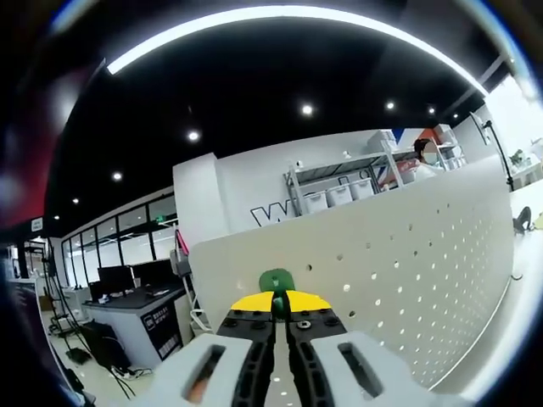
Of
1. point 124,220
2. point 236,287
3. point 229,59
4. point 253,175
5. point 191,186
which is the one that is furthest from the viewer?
point 124,220

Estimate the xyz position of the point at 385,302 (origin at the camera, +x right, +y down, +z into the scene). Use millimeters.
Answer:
(95, 82, 118)

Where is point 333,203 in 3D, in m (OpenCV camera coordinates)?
(0.689, -0.056, 2.104)

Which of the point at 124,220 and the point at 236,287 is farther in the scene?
the point at 124,220

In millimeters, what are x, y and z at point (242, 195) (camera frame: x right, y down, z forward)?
(-509, -183, 2652)

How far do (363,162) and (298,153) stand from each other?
1.048 meters

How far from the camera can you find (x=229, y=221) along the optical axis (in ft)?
8.307

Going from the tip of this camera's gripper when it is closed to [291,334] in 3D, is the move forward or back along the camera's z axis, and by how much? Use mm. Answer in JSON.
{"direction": "back", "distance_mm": 65}

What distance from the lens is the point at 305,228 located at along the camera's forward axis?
0.129 m

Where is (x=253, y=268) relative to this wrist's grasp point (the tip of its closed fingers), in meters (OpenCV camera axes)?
(-0.014, -0.007, -0.001)

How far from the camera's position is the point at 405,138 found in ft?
9.744

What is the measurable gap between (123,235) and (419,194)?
4.627 m

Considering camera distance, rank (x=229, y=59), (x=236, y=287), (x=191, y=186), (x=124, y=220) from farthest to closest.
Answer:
(x=124, y=220)
(x=191, y=186)
(x=229, y=59)
(x=236, y=287)

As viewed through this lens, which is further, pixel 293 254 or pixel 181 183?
pixel 181 183

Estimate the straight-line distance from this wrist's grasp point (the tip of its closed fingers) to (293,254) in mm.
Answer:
22

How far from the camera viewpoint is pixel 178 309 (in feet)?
5.425

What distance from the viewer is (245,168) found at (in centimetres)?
274.0

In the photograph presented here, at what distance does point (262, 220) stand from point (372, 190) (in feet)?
5.149

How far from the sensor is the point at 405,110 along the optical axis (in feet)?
8.920

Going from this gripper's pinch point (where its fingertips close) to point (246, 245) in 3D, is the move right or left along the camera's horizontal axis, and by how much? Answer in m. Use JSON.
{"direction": "left", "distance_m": 0.019}

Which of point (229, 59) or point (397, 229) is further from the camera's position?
point (229, 59)

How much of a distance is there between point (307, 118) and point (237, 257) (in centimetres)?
309.9

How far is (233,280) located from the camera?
122 millimetres

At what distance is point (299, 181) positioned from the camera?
246.8 centimetres

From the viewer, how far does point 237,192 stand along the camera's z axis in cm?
265.8

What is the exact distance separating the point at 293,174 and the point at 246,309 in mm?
1989

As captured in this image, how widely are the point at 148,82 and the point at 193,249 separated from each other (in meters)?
2.389
